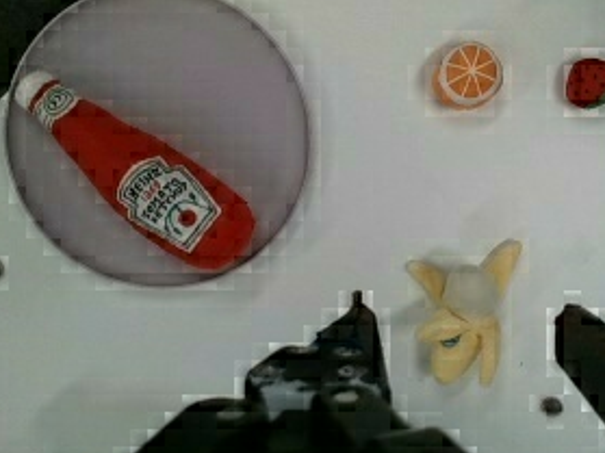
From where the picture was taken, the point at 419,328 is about 21.4 inches away.
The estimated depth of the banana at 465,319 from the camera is 21.1 inches.
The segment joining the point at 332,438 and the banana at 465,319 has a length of 18.0 inches.
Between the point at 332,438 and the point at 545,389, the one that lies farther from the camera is the point at 545,389.
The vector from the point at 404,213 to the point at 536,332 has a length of 5.7 inches.
